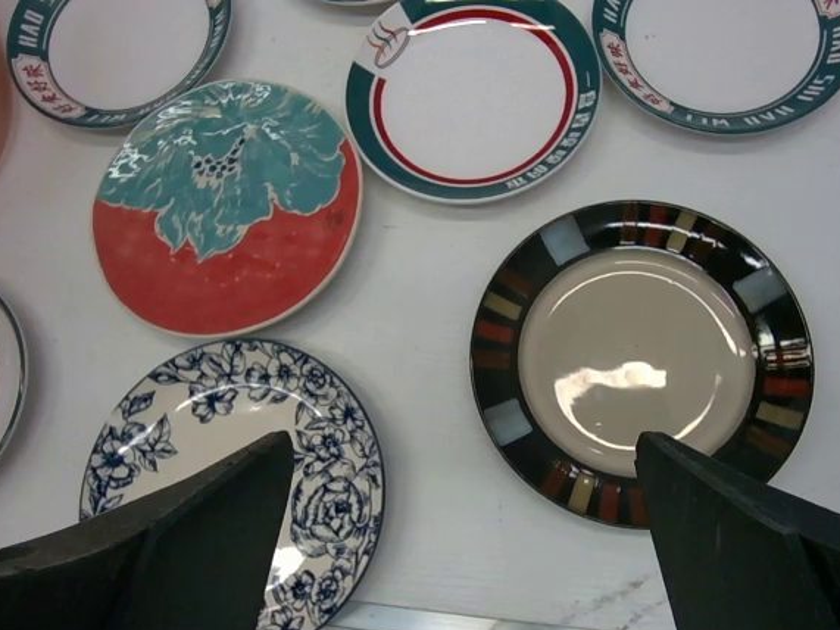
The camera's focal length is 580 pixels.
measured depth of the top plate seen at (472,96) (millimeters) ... 454
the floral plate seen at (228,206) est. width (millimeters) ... 208
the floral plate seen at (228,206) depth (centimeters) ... 44.9
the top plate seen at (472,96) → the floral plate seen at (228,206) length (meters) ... 0.210
